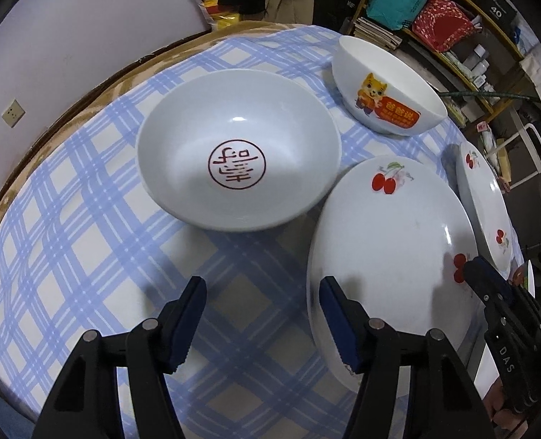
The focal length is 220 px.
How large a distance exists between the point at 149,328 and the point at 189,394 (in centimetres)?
9.0

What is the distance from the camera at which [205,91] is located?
0.415 feet

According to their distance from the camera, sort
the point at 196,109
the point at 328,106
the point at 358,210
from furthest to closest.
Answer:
the point at 328,106 → the point at 358,210 → the point at 196,109

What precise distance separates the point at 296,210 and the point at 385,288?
10.9 cm

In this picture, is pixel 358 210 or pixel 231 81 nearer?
pixel 231 81

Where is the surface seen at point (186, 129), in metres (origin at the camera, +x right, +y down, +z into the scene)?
(-0.057, -0.062, 0.135)

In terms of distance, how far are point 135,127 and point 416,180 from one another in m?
0.257

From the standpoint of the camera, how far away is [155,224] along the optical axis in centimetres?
13.5

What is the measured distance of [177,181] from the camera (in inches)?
5.29

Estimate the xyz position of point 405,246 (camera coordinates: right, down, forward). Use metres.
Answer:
(0.115, 0.022, 0.162)

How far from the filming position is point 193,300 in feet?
0.289

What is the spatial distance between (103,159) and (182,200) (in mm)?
100

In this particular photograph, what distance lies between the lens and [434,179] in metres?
0.160

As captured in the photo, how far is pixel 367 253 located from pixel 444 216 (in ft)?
0.353

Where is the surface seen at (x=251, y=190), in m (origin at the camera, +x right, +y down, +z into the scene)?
(-0.013, -0.020, 0.147)

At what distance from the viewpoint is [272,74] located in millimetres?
126

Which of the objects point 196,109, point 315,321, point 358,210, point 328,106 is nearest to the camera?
point 315,321

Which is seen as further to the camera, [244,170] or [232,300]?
[244,170]

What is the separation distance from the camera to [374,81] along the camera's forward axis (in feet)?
0.448

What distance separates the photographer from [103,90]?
620 mm

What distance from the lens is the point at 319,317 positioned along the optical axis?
112 mm

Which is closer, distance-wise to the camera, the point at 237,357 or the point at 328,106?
the point at 237,357

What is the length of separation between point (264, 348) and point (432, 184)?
7.71 inches
